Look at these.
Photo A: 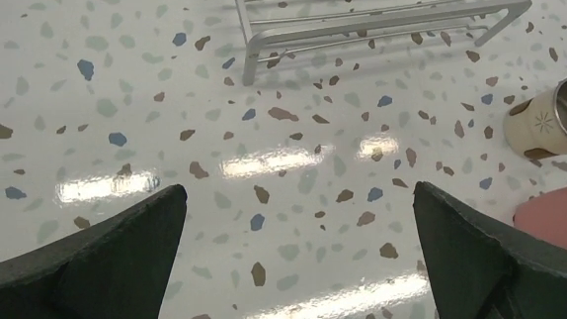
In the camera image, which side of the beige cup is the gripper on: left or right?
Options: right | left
left
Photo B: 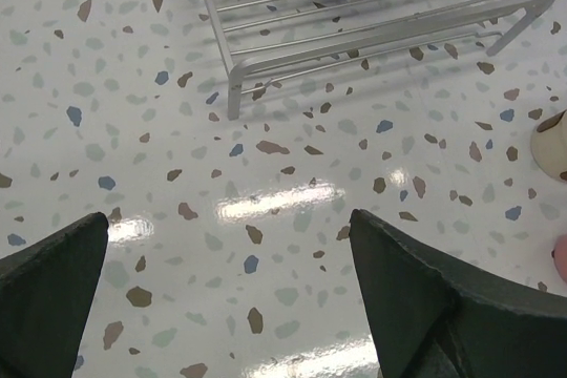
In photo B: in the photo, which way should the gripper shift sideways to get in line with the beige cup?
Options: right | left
right
